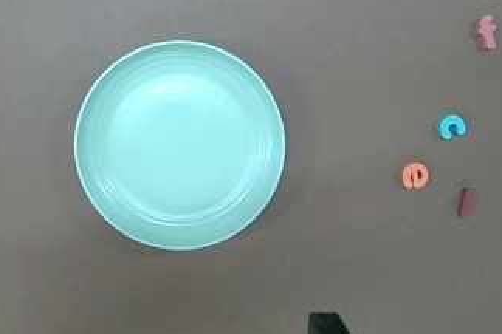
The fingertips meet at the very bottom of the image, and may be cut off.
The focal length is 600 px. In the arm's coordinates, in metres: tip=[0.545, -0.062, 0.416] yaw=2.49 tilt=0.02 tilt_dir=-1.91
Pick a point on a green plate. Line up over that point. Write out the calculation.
Green plate: at (182, 138)
Going straight down, the gripper lands at: (163, 134)
Error right in the image ≈ 0.018 m
Error up in the image ≈ -0.004 m
Image right, in the arm's axes = (cos(yaw), sin(yaw)) = (cos(2.49), sin(2.49)) = (-0.795, 0.606)
Image up, in the arm's axes = (-sin(yaw), cos(yaw)) = (-0.606, -0.795)
Move = error right · image right + error up · image up = 0.018 · (-0.795, 0.606) + (-0.004) · (-0.606, -0.795) = (-0.012, 0.014) m
Goal = tip + move = (0.545, -0.062) + (-0.012, 0.014) = (0.533, -0.048) m
Distance to move = √((-0.012)² + 0.014²) = 0.018 m
Lined up before the move (within 0.02 m)? 0.018 < 0.02, so yes
